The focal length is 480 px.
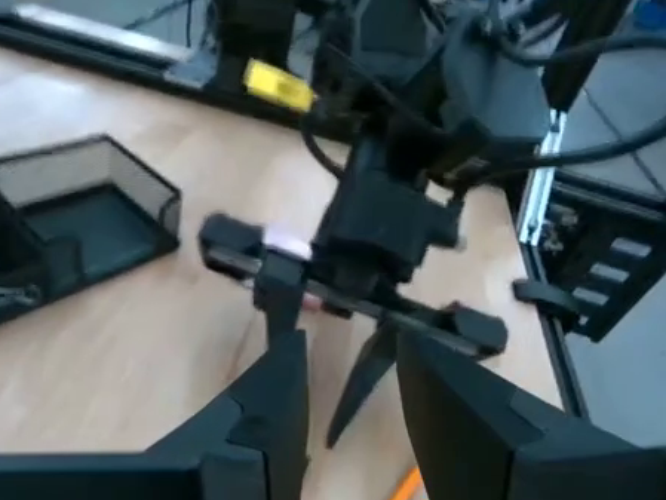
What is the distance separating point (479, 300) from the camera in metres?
0.421

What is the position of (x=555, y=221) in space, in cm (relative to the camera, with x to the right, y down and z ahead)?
(28.0, -3.5, 62.3)

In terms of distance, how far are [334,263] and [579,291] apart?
0.512 metres

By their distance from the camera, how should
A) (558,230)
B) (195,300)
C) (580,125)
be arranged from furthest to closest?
(580,125) → (558,230) → (195,300)

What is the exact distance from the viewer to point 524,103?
25.7 centimetres

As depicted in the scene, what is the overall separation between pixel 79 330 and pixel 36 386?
4.5 centimetres

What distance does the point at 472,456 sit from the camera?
69 mm

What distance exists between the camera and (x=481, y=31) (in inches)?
10.05

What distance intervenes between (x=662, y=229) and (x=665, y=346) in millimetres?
1550

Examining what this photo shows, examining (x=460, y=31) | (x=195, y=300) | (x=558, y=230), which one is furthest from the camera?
(x=558, y=230)

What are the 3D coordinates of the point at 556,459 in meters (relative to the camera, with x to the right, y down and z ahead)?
(0.024, 0.022, 0.052)

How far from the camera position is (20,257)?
0.302 meters

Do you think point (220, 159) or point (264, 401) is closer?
point (264, 401)

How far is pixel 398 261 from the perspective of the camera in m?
0.257

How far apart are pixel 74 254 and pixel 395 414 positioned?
23.0 centimetres

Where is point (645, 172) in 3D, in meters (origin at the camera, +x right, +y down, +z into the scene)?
(1.974, -0.486, 3.146)

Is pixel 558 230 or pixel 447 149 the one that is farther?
pixel 558 230

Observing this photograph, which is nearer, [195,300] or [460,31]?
[460,31]

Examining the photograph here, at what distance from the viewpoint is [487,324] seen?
267 mm

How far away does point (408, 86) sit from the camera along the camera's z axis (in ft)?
0.882

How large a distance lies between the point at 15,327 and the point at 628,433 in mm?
1661

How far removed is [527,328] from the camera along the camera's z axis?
0.406m

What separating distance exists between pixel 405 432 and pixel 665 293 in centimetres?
230.1
